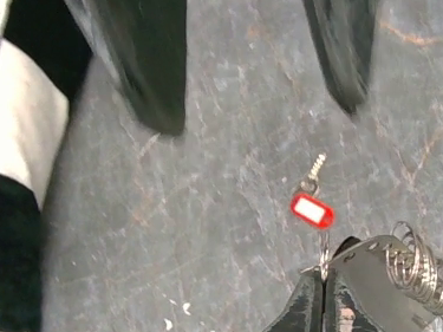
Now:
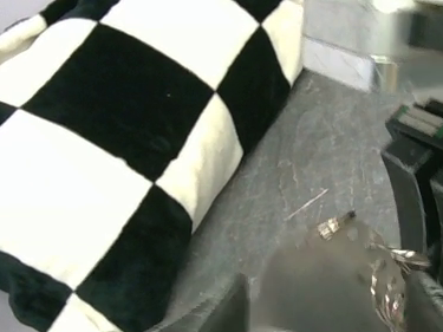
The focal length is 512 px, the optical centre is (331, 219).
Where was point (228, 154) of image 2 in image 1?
[49, 105]
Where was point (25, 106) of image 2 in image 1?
out of view
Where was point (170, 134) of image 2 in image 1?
out of view
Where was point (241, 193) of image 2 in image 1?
[82, 143]
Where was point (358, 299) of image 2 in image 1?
moved
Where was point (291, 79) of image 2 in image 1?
hidden
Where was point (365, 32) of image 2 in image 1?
out of view
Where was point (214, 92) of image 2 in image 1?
out of view
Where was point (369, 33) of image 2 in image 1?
out of view
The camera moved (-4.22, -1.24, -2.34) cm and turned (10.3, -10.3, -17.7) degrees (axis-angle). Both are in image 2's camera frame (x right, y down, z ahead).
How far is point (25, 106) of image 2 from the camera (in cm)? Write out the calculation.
Same point in image 1: out of view, so can't triangulate
Depth by eye ≈ 53.5 cm
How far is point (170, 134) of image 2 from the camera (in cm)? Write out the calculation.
Same point in image 1: out of view, so can't triangulate
Depth by eye ≈ 59.1 cm
